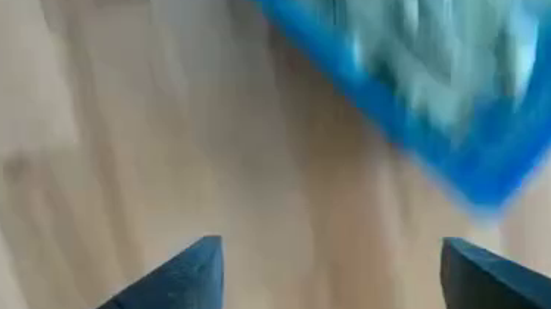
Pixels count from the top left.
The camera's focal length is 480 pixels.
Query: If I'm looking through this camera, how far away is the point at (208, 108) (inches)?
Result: 8.3 in
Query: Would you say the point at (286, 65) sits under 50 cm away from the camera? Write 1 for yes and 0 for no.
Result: 1
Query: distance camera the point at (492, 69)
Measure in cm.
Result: 17.4 cm
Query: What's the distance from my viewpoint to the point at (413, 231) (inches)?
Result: 9.0 in
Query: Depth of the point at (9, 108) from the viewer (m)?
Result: 0.201 m
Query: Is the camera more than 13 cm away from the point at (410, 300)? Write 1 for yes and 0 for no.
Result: 1
